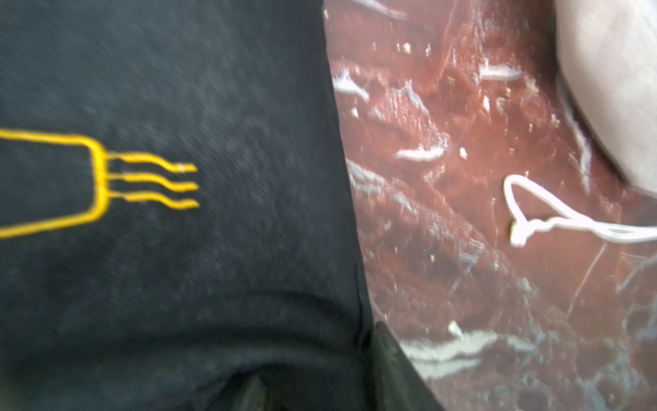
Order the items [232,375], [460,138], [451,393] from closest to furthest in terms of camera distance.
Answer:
[232,375] < [451,393] < [460,138]

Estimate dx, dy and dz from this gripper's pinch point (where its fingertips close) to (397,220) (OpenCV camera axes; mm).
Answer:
(44, -41, 42)

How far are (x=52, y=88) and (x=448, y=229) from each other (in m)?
0.187

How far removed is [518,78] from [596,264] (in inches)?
5.14

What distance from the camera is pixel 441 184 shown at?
0.145 meters

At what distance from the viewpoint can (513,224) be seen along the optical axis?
5.79 inches

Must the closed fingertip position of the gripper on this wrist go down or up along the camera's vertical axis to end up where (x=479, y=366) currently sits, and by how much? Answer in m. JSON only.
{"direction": "down", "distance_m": 0.038}

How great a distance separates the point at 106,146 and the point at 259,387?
88 mm

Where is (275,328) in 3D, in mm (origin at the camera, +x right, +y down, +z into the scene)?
(-17, 43, 84)

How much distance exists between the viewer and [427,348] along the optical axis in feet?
0.423

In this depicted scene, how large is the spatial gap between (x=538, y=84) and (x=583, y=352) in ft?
0.562

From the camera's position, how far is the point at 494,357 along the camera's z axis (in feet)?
0.443

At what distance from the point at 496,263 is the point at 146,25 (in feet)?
0.680

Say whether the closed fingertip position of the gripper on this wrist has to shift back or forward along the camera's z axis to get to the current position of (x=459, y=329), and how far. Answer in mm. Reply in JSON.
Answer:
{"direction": "forward", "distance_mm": 39}

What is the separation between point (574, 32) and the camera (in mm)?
122

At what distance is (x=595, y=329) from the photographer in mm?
149

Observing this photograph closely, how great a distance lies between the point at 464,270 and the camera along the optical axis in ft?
0.458

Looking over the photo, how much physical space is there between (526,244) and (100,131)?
225 millimetres

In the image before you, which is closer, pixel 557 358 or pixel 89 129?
pixel 89 129

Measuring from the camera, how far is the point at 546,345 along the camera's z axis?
0.142 meters

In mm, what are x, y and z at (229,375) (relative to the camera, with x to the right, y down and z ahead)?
(-28, 50, 71)

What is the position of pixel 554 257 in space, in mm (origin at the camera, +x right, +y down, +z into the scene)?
(153, 34, 152)

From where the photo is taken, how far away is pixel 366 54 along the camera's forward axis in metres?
0.149

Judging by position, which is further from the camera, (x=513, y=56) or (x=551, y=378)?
(x=513, y=56)

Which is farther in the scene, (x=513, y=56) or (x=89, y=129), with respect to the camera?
(x=513, y=56)

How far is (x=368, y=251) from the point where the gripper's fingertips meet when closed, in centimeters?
5.0

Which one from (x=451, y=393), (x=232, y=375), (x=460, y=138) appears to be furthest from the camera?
(x=460, y=138)
